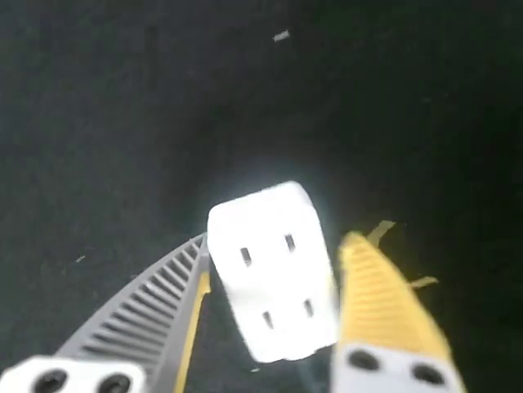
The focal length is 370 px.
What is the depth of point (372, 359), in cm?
7.5
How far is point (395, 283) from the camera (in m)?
0.097
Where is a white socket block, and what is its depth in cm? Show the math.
Location: (265, 243)
Edge pixels: (226, 292), (329, 258)
Apparent size = √((329 − 226)² + (292 − 258)²) = 108 px
Actual size ≈ 3.2 cm
Distance from the camera = focal length × actual size ÷ apparent size = 370 × 3.2 ÷ 108 = 11.0 cm
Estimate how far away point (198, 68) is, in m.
0.101
